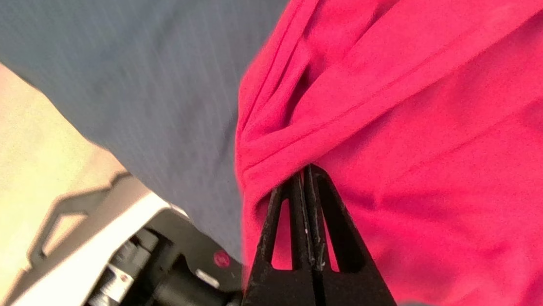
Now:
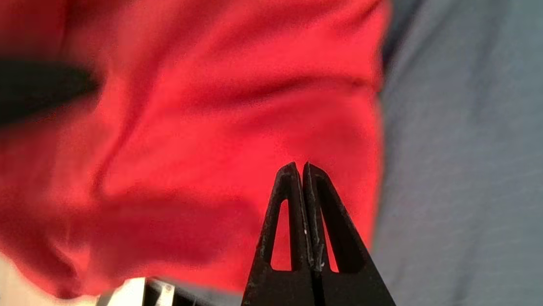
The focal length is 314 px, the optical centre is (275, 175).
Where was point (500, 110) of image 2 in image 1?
out of view
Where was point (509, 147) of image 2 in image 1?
out of view
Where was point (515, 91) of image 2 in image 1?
out of view
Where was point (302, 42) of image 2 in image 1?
out of view
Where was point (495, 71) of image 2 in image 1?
out of view
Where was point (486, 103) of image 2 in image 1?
out of view
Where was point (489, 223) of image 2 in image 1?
out of view
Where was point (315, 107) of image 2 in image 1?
out of view
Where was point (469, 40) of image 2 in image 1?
out of view
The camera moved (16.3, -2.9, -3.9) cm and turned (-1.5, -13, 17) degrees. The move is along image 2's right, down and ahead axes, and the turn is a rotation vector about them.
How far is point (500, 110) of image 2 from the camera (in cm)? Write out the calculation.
Same point in image 1: out of view, so can't triangulate
Estimated depth ≈ 13.3 cm
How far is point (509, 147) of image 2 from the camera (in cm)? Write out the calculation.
Same point in image 1: out of view, so can't triangulate
Estimated depth ≈ 13.6 cm
